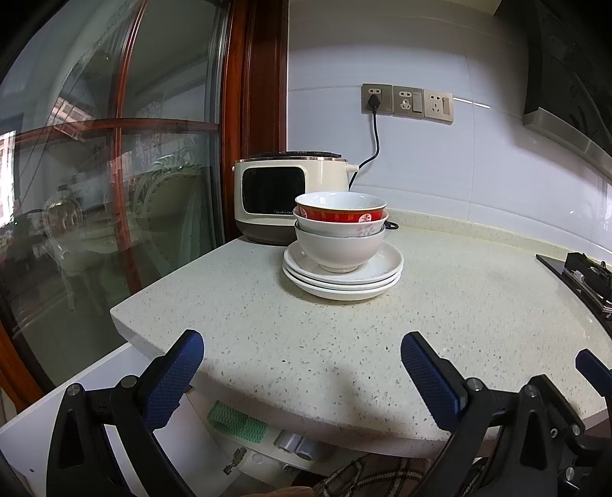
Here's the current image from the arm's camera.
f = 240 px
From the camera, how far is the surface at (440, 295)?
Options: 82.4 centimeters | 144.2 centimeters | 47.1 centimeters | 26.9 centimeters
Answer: 26.9 centimeters
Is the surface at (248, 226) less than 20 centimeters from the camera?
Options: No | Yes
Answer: No
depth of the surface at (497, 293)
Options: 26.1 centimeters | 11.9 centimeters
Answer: 26.1 centimeters
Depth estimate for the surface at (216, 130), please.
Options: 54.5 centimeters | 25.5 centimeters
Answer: 54.5 centimeters
